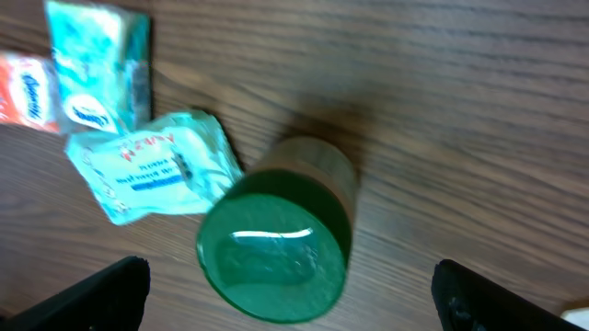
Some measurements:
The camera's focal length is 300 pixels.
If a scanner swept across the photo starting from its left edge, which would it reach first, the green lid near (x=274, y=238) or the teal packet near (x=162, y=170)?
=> the teal packet
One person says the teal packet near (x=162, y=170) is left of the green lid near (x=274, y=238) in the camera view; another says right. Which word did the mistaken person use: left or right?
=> right
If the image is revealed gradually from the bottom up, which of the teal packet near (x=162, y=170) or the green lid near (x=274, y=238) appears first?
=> the green lid
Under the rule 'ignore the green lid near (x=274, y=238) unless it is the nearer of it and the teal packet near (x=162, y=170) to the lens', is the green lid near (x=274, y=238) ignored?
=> no
